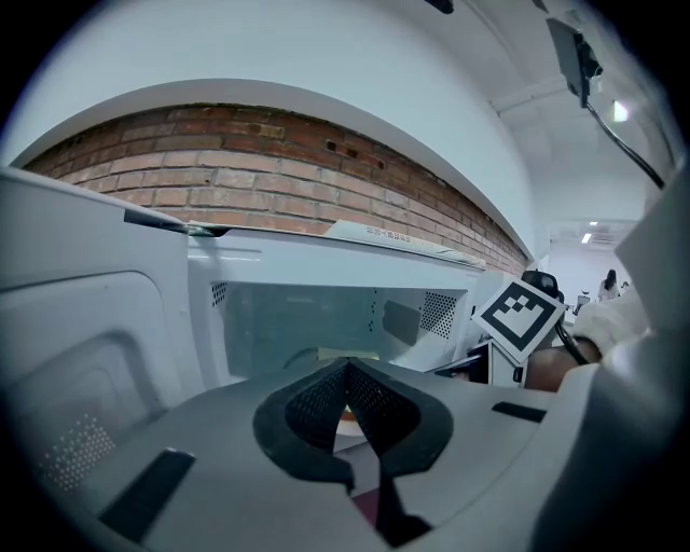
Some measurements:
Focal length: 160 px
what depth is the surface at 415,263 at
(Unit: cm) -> 13.8
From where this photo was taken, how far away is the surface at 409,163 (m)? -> 0.569
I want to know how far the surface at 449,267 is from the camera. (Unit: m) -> 0.163
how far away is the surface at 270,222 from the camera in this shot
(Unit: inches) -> 16.0
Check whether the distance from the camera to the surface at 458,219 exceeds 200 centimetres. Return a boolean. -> False
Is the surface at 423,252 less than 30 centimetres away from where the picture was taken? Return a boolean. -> True
